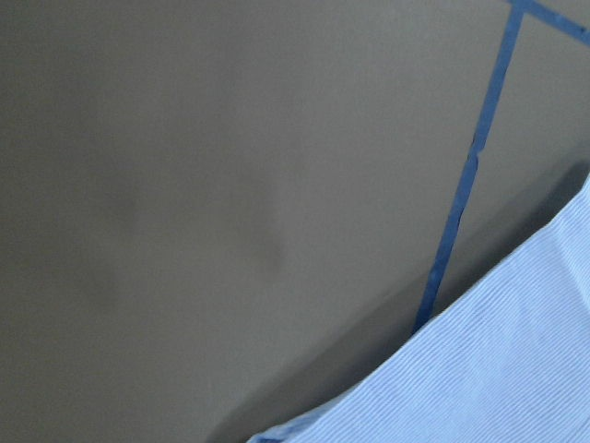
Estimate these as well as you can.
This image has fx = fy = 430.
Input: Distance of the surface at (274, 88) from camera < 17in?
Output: Yes
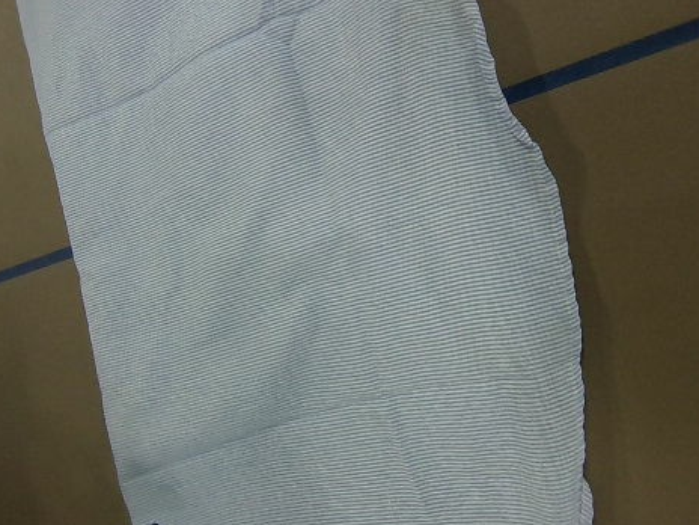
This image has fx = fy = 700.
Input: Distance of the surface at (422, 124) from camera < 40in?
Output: Yes
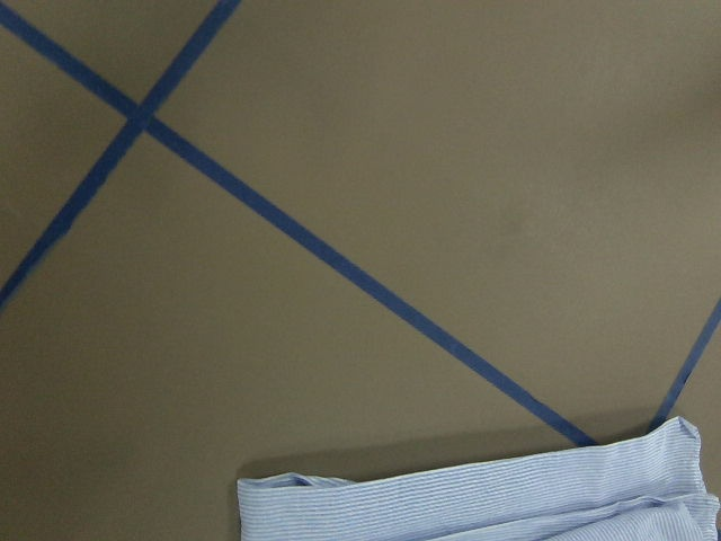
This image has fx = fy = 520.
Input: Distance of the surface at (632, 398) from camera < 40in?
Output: Yes
